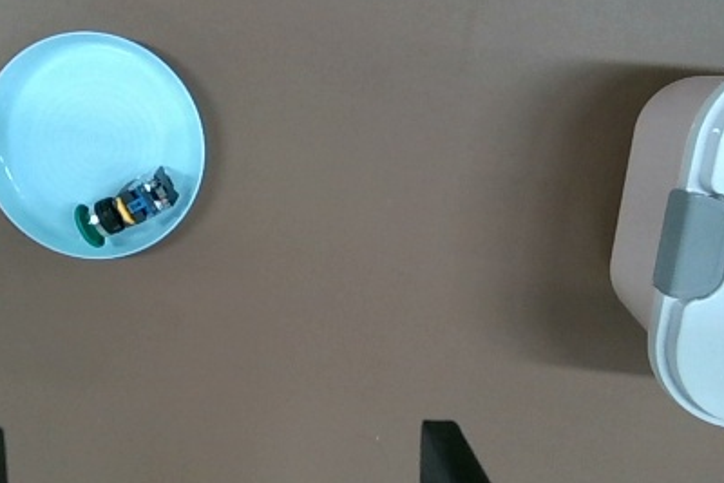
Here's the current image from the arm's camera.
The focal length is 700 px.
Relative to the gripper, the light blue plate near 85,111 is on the left.
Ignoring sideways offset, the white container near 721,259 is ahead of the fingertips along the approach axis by 25.3 cm.
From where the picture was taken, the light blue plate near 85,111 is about 57.3 cm away.
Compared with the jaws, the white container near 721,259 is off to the right.
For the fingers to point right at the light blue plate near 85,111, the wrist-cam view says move up.
